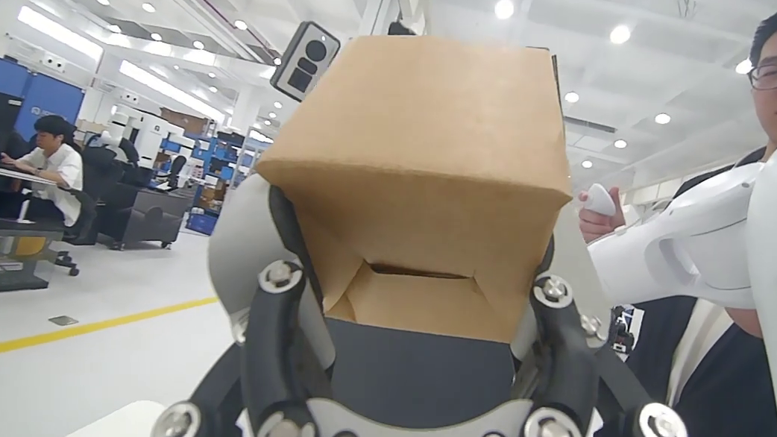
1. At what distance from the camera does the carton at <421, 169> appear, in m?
I'd say 0.085m.
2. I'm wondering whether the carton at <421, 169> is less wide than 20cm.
Yes
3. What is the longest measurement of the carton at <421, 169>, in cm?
10.9cm or so.
